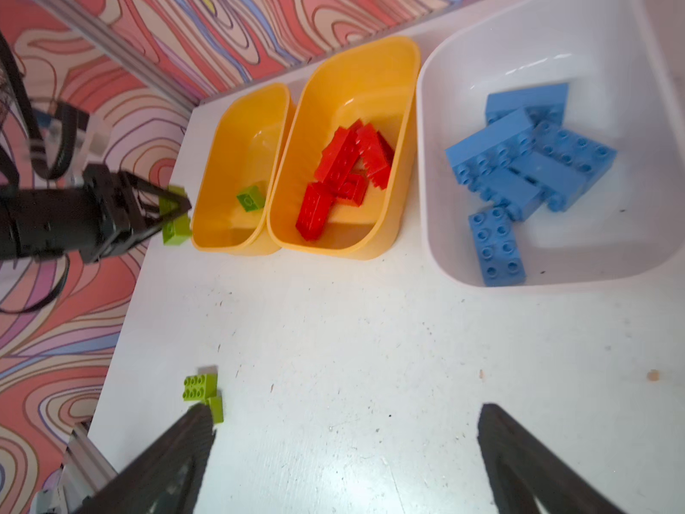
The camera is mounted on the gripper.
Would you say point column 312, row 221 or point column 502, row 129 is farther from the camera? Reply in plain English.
Point column 312, row 221 sits farther back.

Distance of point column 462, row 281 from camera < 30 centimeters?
Yep

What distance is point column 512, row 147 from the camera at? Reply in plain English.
Its depth is about 23.7 centimeters.

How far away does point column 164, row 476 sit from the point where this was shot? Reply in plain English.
6.8 centimeters from the camera.

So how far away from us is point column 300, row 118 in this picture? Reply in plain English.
38.0 centimeters or so.

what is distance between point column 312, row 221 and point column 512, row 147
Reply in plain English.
It comes to 21.8 centimeters.

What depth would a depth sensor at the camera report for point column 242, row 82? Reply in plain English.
64.2 centimeters.

